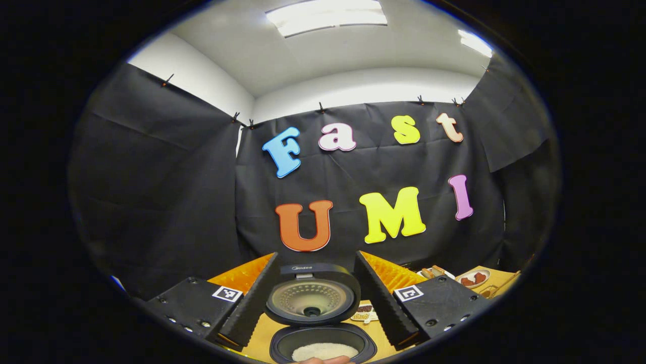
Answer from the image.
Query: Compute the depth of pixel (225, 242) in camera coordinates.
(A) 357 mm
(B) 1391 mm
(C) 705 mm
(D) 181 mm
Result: (C) 705 mm
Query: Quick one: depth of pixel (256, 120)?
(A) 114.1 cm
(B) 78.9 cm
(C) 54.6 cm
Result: (A) 114.1 cm
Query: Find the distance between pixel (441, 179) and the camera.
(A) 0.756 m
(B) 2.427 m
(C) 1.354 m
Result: (A) 0.756 m
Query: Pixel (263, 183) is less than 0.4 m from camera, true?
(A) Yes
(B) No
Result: (B) No
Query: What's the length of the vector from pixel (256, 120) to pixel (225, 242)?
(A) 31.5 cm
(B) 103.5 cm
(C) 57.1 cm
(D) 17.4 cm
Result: (B) 103.5 cm
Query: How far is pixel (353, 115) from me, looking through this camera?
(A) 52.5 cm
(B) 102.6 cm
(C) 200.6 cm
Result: (B) 102.6 cm
